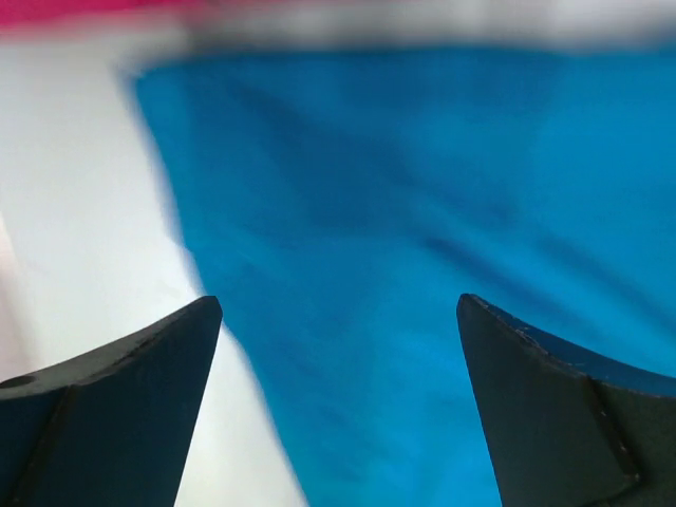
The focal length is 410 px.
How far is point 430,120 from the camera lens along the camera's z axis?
17.3cm

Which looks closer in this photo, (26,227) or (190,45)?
(190,45)

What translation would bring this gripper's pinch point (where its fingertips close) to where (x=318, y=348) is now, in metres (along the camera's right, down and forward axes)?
(-0.011, 0.035, 0.088)

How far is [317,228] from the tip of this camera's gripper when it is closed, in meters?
0.063

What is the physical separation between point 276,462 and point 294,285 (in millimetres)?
146

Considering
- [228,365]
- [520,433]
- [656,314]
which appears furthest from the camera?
[228,365]

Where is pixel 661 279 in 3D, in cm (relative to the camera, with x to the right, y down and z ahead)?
(15.0, 1.1, 19.2)

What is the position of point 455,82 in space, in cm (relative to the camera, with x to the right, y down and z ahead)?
(4.5, -6.9, 16.2)

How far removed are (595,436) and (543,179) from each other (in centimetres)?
13.4

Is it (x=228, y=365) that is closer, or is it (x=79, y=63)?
(x=79, y=63)

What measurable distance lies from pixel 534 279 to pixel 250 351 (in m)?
0.161

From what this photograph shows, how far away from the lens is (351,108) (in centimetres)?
17.4

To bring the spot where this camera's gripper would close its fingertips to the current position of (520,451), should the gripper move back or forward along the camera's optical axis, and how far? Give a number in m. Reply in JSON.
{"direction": "back", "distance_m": 0.050}

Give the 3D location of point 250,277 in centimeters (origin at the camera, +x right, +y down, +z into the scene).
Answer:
(-4.8, 1.1, 22.0)

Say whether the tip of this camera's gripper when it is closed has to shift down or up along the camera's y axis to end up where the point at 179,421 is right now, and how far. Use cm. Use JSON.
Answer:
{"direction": "down", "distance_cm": 2.7}

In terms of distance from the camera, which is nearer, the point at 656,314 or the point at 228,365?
the point at 656,314

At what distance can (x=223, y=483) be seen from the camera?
30.6 cm

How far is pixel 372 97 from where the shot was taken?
17.0 cm

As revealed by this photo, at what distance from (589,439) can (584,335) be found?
6.39 inches

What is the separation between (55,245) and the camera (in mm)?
236

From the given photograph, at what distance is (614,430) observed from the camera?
0.214 feet

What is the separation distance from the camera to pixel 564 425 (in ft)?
0.261

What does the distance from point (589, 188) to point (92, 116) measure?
9.12 inches

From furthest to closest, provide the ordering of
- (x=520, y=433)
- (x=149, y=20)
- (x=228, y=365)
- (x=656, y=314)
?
(x=228, y=365), (x=656, y=314), (x=149, y=20), (x=520, y=433)

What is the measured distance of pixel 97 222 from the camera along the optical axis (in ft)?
0.736

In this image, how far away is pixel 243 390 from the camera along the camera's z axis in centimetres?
26.2
